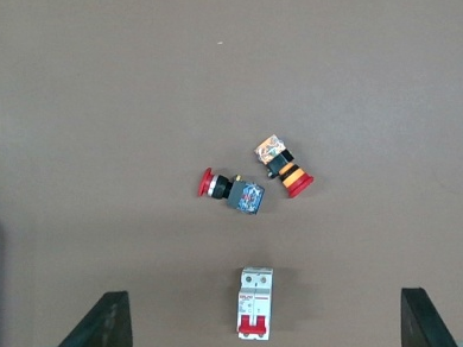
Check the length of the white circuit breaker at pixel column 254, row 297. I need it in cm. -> 7.8
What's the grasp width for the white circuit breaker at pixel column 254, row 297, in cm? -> 3.6
